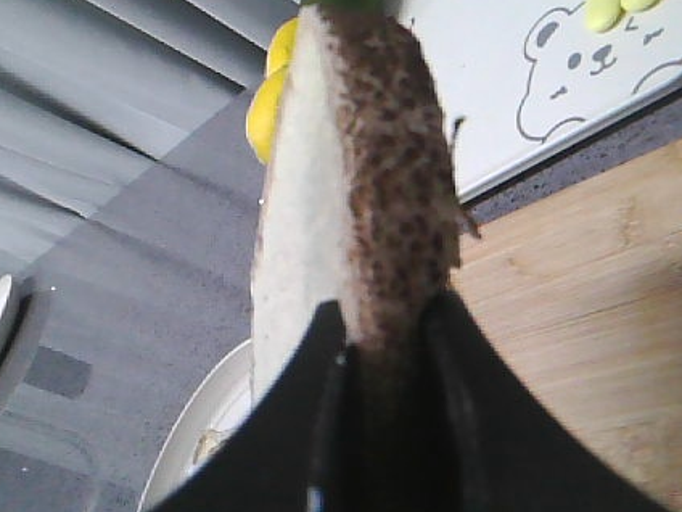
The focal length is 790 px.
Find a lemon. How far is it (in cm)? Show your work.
Pixel: (262, 113)
Edges: (255, 153), (271, 74)
Span in pixels = sqrt((271 - 255)**2 + (153 - 74)**2) = 81 px
Real span ~ 6.2 cm
Distance = focal length * real span / span in pixels = 790 * 6.2 / 81 = 60.5 cm
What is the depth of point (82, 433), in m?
0.688
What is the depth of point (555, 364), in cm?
30.2
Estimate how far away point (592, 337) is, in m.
0.295
